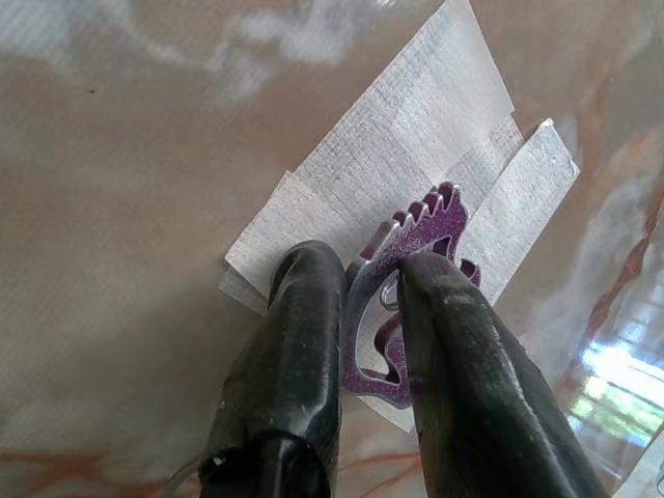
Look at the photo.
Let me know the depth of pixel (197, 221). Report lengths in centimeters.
9.0 cm.
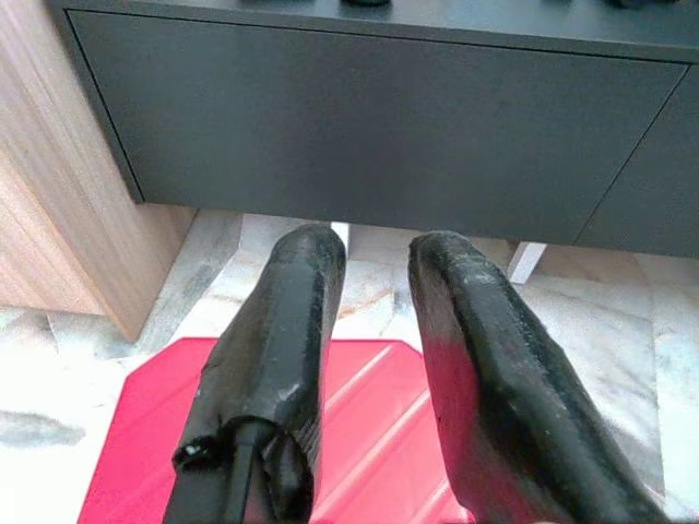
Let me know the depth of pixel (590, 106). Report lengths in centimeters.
56.8 cm.
